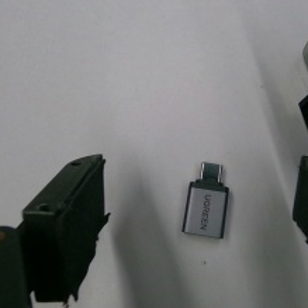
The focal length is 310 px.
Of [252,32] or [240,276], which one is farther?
[252,32]

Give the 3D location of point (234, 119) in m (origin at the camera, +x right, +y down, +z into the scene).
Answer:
(0.032, -0.014, 0.121)

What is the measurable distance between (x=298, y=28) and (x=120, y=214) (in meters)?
0.109

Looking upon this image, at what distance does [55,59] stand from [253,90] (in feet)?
0.286

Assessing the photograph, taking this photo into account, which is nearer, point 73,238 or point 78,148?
point 73,238

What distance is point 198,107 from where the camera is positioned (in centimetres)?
12.4

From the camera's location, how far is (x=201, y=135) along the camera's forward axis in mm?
121

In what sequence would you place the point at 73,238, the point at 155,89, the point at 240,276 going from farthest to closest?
the point at 155,89
the point at 240,276
the point at 73,238

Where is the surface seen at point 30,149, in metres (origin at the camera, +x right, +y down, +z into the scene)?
(-0.050, -0.002, 0.127)

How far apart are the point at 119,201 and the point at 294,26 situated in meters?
0.106

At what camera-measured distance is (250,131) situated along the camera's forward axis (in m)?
0.119

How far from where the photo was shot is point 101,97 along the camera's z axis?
0.426 ft

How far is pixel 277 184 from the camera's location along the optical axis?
11.3cm

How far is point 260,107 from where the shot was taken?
0.398 feet

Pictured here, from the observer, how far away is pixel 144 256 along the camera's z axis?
0.364ft

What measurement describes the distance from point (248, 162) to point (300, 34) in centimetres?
6.3

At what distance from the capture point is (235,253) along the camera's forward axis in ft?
0.354

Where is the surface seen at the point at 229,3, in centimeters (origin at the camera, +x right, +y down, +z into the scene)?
(3.5, -6.8, 13.6)

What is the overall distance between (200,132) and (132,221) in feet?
0.141

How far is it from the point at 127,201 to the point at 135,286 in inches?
1.18

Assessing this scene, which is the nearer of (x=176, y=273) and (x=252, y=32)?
(x=176, y=273)

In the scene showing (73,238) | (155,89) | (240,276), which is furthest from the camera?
(155,89)

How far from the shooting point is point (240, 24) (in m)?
0.133
